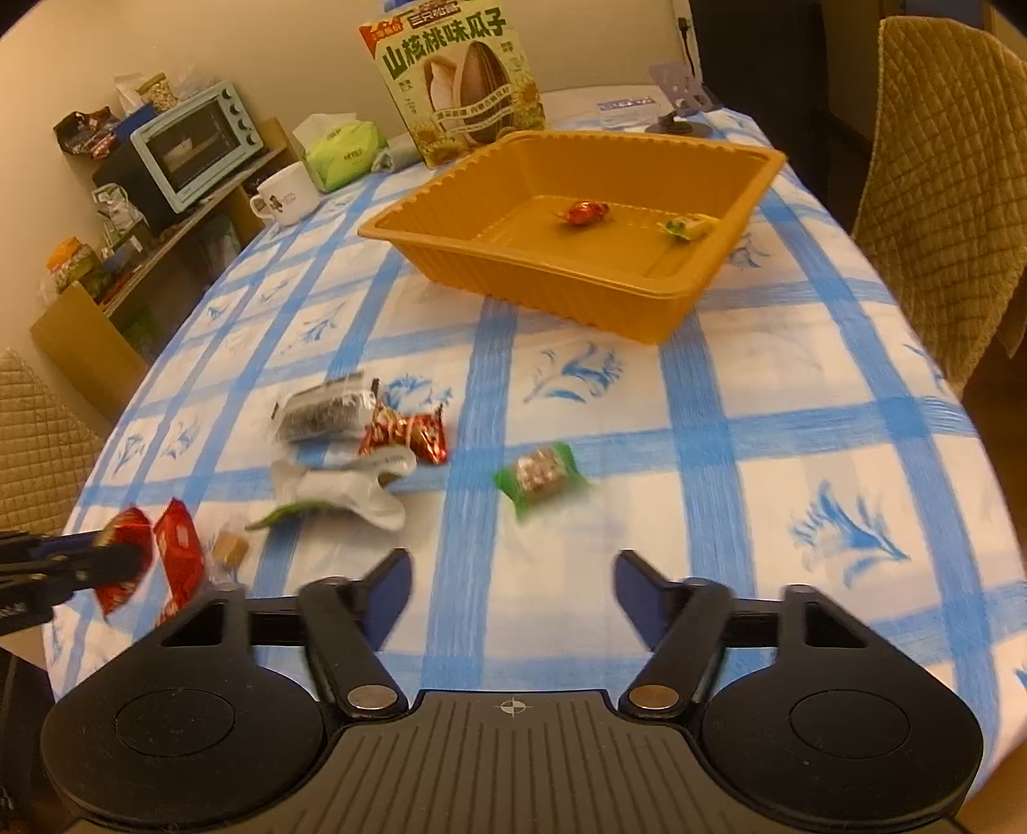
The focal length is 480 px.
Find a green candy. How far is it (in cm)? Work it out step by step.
Pixel: (542, 474)
Edges: (506, 496), (574, 460)
Size in the image = √((574 − 506)² + (496 − 460)²) = 77 px
True size ≈ 3.8 cm
Distance from the camera = focal length × true size ÷ size in the image = 480 × 3.8 ÷ 77 = 23.7 cm
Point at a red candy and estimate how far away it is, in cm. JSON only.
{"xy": [583, 211], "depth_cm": 36.2}
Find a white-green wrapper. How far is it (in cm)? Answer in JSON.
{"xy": [346, 491], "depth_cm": 24.0}
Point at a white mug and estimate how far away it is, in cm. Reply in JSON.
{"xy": [285, 192], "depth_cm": 60.5}
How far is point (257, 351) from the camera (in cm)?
41.4
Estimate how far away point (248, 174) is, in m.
1.080
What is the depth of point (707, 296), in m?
0.287
